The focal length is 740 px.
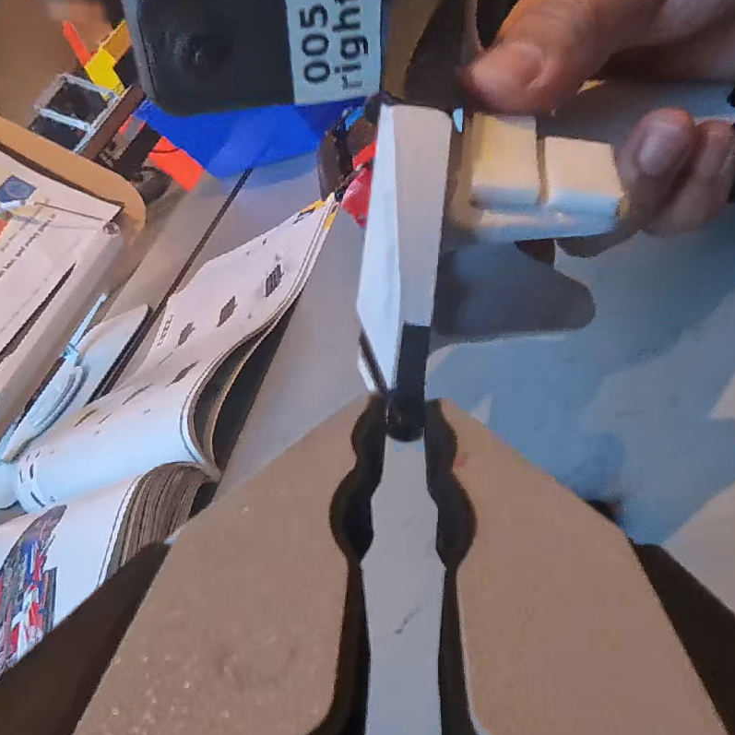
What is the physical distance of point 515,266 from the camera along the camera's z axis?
203mm

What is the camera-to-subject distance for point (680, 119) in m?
0.199

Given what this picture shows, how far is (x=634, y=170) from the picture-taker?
0.679 feet

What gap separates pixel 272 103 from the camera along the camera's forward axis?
0.267 metres

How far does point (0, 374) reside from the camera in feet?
1.842

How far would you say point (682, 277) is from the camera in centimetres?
25.5

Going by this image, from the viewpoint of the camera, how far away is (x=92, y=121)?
2237mm
